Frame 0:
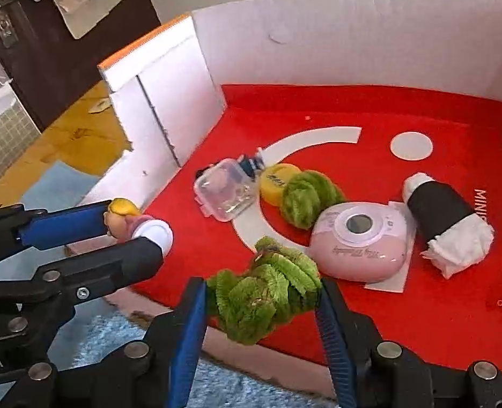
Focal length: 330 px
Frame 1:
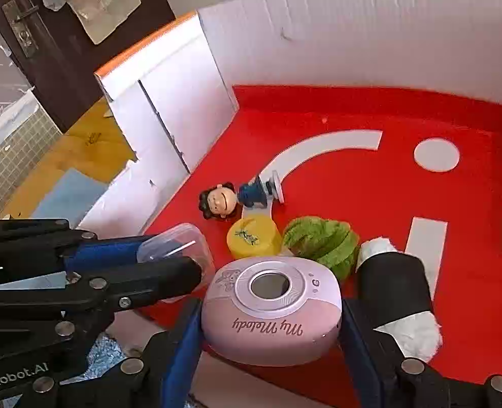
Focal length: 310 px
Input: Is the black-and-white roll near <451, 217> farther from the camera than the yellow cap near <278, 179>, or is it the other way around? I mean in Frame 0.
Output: The yellow cap
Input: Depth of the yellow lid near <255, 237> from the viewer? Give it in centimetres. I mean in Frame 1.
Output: 16.5cm
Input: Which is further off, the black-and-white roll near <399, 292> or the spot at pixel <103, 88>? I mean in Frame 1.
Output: The spot at pixel <103, 88>
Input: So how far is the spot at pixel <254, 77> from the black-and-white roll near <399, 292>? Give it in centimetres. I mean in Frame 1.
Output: 20.5cm
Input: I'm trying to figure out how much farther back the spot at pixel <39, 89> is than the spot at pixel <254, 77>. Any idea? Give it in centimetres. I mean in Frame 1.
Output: 67.7cm
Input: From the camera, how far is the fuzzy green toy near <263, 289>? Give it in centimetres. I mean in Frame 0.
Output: 10.6cm
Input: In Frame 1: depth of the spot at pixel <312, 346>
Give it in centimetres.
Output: 9.2cm
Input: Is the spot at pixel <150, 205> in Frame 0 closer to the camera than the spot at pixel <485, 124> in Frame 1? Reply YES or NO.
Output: NO
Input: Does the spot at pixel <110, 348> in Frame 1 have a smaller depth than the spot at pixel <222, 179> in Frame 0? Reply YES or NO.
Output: YES
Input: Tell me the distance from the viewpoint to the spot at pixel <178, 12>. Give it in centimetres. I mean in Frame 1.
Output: 140.0cm
